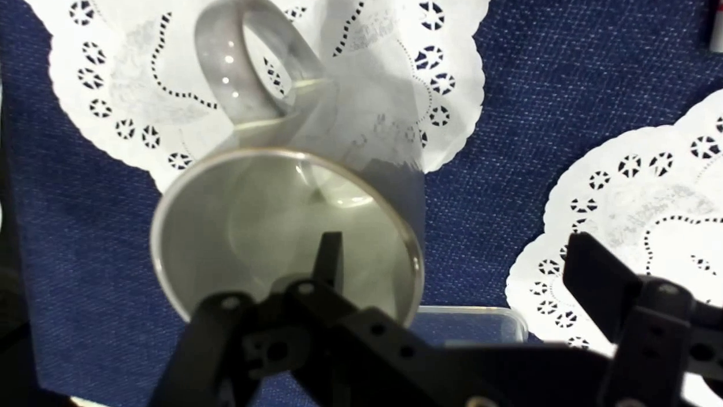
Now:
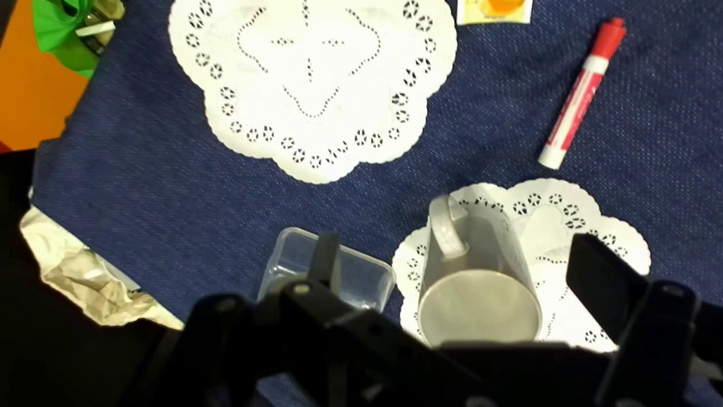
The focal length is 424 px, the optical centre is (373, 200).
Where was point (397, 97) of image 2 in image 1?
[422, 56]
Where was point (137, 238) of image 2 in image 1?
hidden
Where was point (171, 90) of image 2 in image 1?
[112, 191]
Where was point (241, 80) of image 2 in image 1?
[188, 137]
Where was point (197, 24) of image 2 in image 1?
[95, 82]
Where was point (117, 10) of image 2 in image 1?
hidden
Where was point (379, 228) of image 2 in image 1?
[473, 262]
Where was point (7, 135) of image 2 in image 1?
hidden
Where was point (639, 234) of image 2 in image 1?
out of view
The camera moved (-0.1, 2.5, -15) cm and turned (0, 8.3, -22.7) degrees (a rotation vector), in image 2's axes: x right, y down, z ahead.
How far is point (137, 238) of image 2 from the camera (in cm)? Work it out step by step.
Match in image 1: hidden, so can't triangulate
Depth ≈ 47.4 cm
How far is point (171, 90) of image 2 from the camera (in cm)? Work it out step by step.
Match in image 1: (112, 191)
Lens distortion: small
Without the rotation = (112, 191) rotated by (0, -8.3, 22.7) degrees = (47, 66)
Disparity in x = 47 - 171 = -124 px
Pixels from centre = 47 - 373 = -326 px
Depth = (focal length · move right - pixels from centre · move ahead) / disparity = (424 · (-0.1) - (-326) · (-15)) / (-124) = (-42.4 - 4890) / (-124) = -4932.4 / (-124) = 39.8 cm
